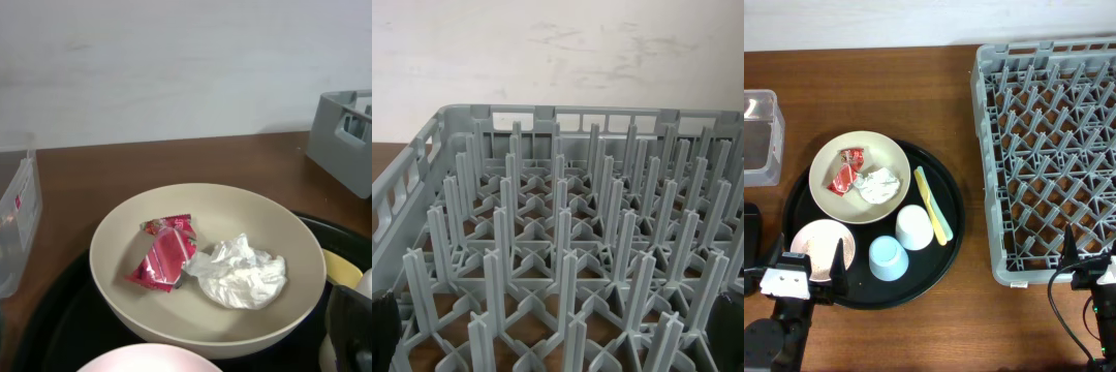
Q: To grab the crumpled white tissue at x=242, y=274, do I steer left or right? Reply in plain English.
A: Confirmed: right.
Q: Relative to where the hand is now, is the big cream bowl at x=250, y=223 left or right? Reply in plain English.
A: Looks like right.
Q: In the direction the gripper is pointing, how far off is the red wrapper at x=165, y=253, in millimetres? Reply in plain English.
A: About 168 millimetres.
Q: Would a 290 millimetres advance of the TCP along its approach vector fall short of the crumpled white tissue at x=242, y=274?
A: no
